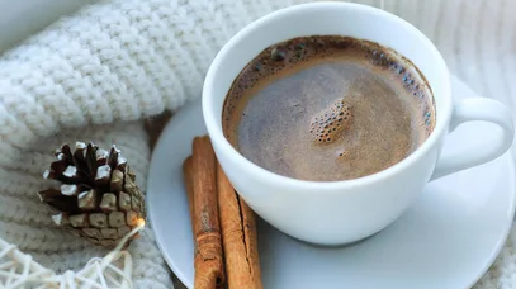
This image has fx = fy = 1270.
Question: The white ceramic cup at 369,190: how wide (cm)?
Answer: 9.2

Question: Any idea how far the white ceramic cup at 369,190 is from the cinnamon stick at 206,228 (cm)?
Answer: 7.7

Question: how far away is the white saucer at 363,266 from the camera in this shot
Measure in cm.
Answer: 51.0

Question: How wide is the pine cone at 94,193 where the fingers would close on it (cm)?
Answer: 4.1

